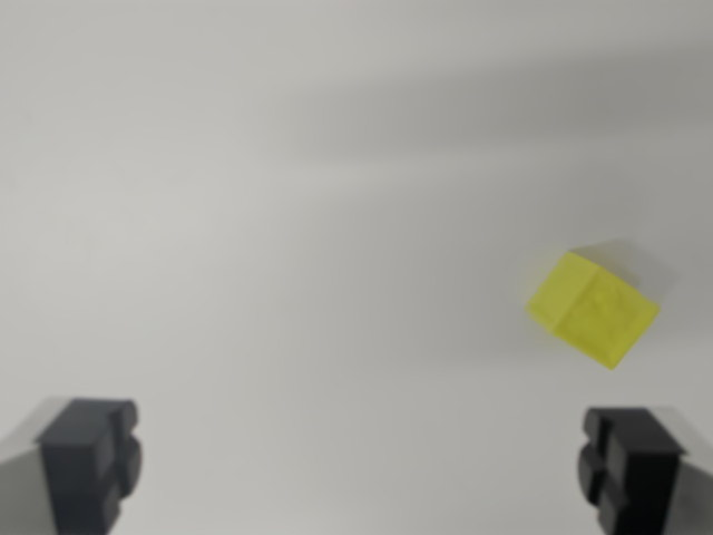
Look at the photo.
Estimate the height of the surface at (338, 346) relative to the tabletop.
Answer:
Its height is 0.0 cm.
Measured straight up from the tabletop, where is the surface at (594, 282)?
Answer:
It's 5.1 cm up.
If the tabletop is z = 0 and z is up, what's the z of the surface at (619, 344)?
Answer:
Its height is 5.2 cm.
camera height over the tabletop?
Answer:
It's 40.6 cm up.
